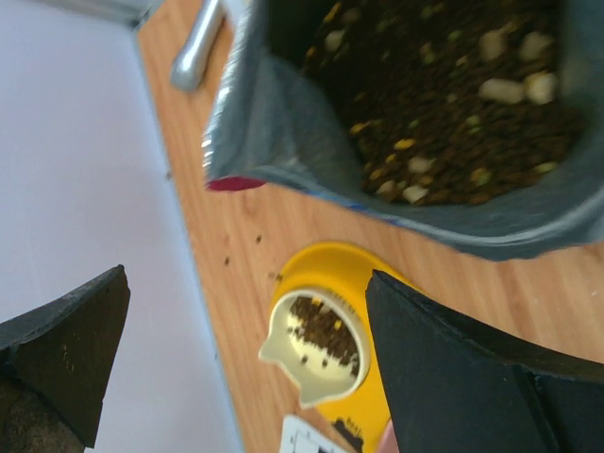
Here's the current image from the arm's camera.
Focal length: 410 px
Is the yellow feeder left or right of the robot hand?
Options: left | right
right

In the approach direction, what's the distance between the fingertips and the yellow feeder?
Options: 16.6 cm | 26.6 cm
16.6 cm

